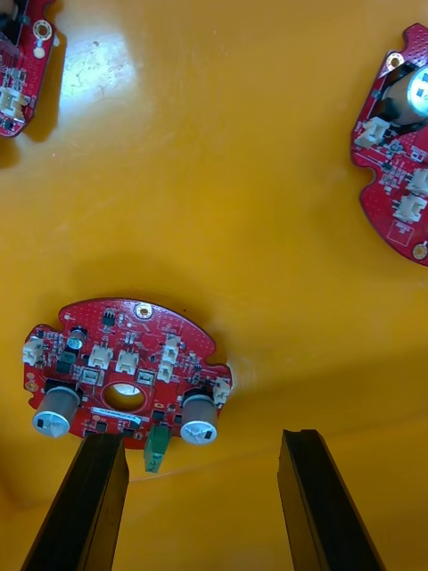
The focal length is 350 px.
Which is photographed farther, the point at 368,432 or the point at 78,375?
the point at 368,432

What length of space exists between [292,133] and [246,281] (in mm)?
62

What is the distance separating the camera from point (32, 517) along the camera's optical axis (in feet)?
0.607

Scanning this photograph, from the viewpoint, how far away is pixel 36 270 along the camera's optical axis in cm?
14.7

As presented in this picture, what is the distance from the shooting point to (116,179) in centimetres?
13.7

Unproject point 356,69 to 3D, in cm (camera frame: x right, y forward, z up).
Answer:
(5.5, 12.7, 7.6)

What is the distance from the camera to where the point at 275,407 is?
0.176 metres

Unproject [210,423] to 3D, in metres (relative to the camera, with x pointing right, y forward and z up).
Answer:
(0.002, 0.149, -0.062)

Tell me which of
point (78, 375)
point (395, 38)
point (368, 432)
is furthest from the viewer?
point (368, 432)

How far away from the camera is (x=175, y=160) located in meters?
0.135

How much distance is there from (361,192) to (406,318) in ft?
0.230

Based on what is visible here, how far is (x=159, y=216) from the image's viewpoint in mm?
142

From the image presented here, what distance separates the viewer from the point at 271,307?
157mm

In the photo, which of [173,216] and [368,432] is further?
[368,432]

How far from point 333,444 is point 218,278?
110 mm

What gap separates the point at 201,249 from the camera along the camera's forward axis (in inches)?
5.80

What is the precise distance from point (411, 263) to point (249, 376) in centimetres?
9.0

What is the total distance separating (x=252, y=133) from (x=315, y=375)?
115mm

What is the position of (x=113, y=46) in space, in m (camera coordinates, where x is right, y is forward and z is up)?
(-0.032, 0.122, 0.081)

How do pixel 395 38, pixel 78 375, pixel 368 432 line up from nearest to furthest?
pixel 395 38
pixel 78 375
pixel 368 432

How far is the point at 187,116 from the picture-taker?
0.130 m
